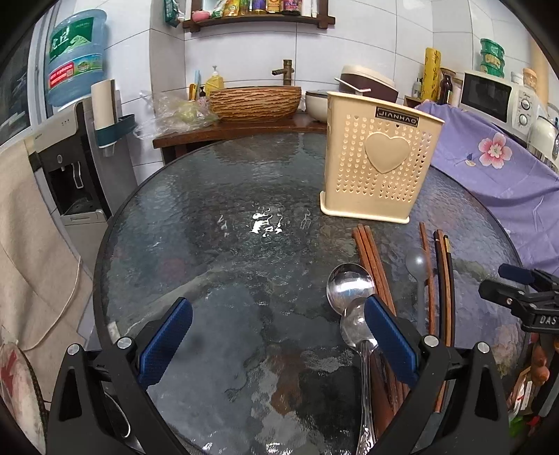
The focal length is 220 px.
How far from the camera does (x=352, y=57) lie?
0.83 meters

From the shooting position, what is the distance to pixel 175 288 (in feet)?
0.63

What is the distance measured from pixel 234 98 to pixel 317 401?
32.30 inches

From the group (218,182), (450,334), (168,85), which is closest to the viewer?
(450,334)

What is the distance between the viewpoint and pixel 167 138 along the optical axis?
26.33 inches

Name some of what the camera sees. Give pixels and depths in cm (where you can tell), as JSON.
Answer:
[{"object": "round glass table", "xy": [217, 195]}, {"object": "cream perforated utensil holder", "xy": [378, 162], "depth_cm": 22.1}, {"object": "translucent plastic spoon", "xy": [416, 266], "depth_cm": 20.2}, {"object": "darker chopstick group", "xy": [444, 279], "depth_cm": 18.8}]

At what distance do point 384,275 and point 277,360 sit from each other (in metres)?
0.13

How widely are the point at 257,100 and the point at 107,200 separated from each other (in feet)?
2.18

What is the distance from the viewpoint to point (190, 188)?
345 mm

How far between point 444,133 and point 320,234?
91.1 centimetres

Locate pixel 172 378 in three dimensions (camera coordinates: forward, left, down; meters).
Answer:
(0.124, 0.083, 0.111)

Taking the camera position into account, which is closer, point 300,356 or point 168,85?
point 300,356

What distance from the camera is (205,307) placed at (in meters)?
0.18

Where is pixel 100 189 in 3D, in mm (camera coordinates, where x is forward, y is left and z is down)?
(562, 647, -168)

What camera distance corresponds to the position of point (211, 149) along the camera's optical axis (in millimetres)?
509

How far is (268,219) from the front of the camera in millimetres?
277

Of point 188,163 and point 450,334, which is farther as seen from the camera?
point 188,163

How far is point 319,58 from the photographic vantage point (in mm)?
844
